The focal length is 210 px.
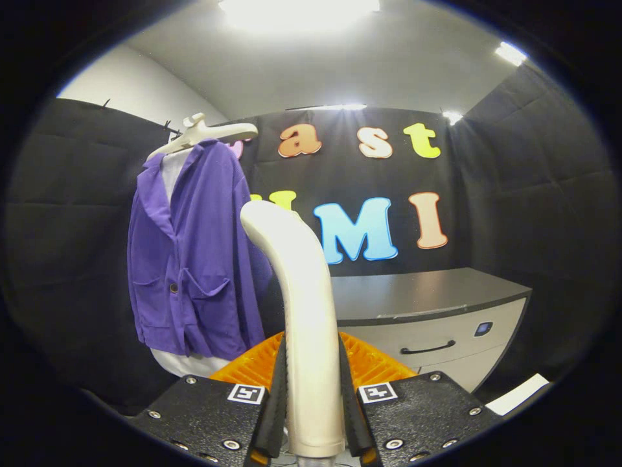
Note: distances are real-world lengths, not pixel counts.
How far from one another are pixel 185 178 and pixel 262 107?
293.8 cm

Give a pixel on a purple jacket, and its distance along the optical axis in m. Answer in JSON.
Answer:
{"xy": [192, 260], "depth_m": 0.389}

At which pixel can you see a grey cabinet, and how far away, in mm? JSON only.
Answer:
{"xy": [440, 304], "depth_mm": 319}

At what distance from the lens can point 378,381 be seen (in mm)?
72

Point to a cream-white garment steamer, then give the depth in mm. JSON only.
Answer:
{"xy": [305, 311], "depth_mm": 113}

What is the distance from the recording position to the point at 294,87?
6.893 feet

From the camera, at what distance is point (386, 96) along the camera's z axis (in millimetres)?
2162

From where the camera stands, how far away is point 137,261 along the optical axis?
0.416 metres

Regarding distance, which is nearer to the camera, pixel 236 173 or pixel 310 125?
pixel 236 173

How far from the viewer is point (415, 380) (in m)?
0.059

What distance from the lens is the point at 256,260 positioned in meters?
0.441

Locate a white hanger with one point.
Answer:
[207, 134]

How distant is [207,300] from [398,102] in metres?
3.305

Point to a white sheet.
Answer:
[518, 394]

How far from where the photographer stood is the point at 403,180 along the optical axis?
0.925 metres

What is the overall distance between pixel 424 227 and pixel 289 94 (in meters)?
2.637

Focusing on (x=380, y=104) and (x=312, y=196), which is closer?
(x=312, y=196)

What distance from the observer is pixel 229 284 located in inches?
15.34

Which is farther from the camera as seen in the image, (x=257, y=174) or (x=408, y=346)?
(x=257, y=174)

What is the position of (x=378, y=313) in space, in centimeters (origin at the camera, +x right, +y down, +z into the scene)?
(11.6, 15.8, 33.0)

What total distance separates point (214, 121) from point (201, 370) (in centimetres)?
319.7

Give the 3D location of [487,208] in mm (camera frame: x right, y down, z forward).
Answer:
(756, -134, 673)
